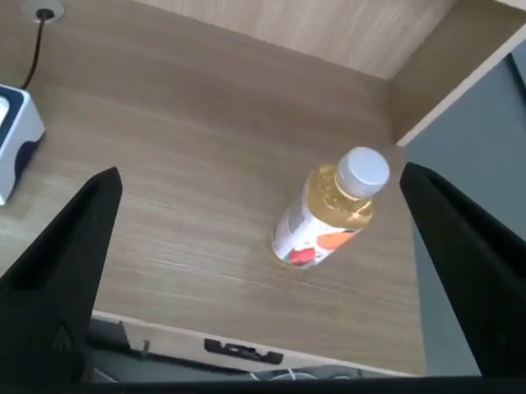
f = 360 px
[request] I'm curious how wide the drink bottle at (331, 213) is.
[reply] 6.5 cm.
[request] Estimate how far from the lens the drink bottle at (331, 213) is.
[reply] 32.1 cm.
